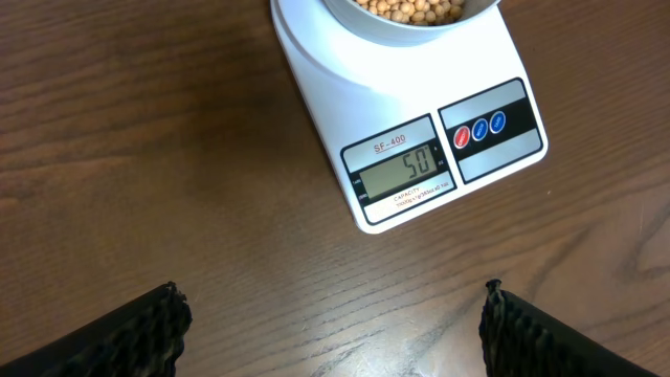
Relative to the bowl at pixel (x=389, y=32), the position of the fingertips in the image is lower.
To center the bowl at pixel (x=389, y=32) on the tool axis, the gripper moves 1.1 inches right and 2.7 inches up.
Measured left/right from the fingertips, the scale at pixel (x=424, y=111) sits 2.3 inches right.
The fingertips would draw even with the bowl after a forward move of 4.7 inches.
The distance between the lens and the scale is 9.0 inches.
